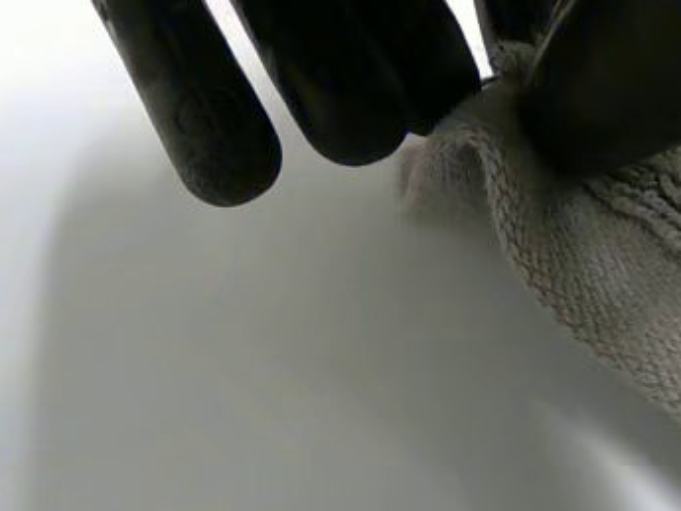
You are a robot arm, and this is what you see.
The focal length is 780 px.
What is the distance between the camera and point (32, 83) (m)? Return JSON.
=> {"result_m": 0.221}
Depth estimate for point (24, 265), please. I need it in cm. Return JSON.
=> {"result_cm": 16.3}
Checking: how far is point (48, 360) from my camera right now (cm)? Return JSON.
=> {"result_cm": 14.5}
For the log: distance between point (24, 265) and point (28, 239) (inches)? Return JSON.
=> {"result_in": 0.3}
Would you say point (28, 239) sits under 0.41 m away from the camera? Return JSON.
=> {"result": true}
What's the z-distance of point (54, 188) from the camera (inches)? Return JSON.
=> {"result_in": 7.1}
